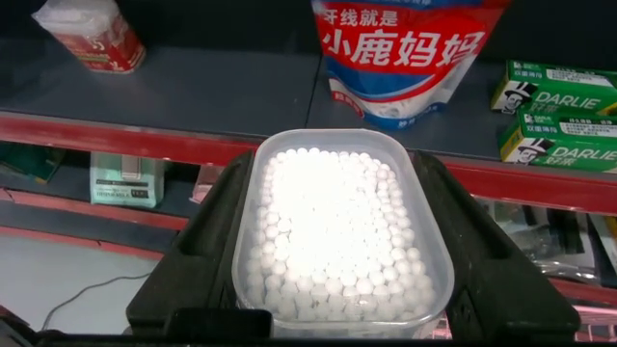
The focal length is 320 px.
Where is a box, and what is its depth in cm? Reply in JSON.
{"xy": [560, 140], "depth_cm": 25.9}
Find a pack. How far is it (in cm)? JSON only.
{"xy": [401, 44], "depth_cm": 25.7}
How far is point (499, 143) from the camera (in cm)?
30.5
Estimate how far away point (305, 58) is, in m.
0.389
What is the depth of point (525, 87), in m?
0.294
